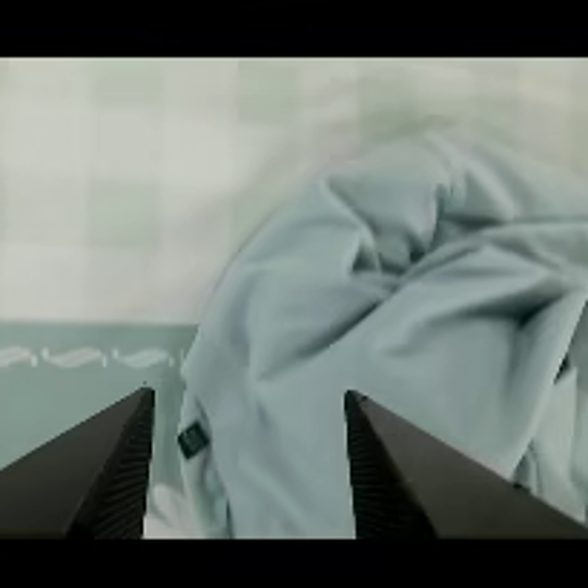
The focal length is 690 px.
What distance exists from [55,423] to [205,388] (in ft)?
0.26

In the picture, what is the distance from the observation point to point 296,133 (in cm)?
40.0

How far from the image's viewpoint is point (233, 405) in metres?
0.37

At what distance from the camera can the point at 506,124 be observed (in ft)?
1.49

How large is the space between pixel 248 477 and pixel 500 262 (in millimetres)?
203

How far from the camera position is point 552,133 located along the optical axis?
1.525 ft

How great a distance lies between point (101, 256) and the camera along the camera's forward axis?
35.5cm

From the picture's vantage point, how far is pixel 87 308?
0.35 metres

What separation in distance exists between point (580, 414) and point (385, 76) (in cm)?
25.1

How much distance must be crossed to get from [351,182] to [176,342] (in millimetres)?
140

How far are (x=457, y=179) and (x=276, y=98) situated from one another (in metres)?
0.12

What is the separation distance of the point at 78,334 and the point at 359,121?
0.20m

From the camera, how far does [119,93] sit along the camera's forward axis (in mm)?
365

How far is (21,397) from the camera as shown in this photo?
33.6 cm

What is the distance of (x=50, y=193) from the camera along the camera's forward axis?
0.35 metres

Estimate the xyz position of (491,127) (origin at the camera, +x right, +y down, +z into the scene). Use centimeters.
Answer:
(12.6, -10.6, 44.8)

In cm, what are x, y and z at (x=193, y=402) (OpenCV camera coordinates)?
(-5.4, 5.8, 36.6)

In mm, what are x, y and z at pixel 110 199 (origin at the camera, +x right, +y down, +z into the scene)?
(-96, -50, 359)
